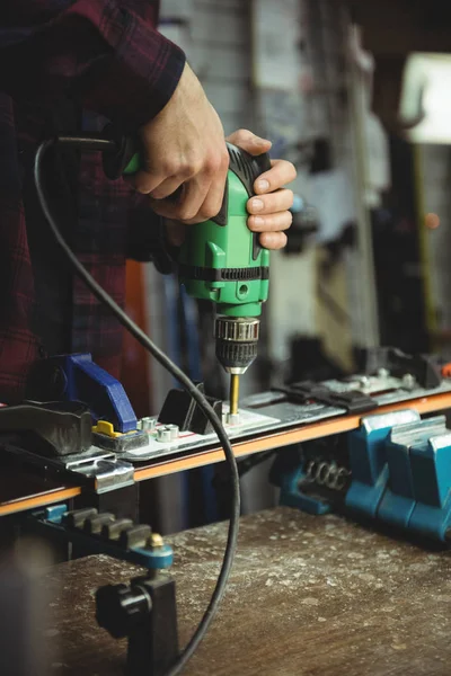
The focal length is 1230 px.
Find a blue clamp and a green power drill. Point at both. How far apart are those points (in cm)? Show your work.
Blue clamp: at (371, 460), depth: about 121.6 cm
Green power drill: at (226, 265), depth: about 115.0 cm
Offset across the image: about 23.7 cm
Depth offset = 121.6 - 115.0 = 6.6 cm
Straight-line distance = sqrt(offset across the image^2 + depth offset^2) = sqrt(23.7^2 + 6.6^2) = 24.6 cm
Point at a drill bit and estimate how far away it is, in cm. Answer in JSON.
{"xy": [233, 393], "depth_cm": 119.6}
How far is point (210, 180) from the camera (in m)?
1.065
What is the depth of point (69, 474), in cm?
102.2
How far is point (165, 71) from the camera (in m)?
0.988
